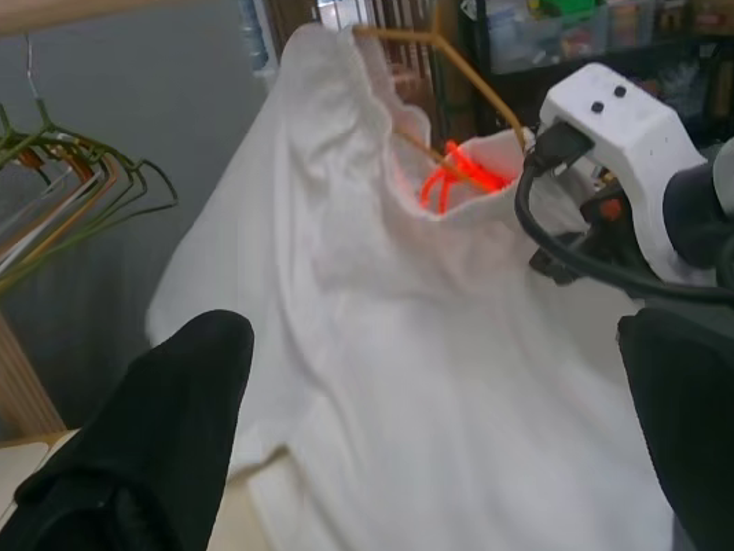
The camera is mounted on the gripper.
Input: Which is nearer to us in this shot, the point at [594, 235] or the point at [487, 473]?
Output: The point at [594, 235].
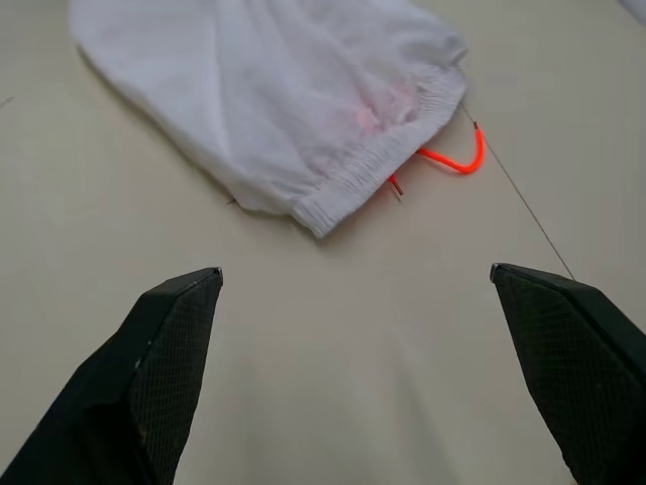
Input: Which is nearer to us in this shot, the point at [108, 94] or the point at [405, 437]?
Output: The point at [405, 437].
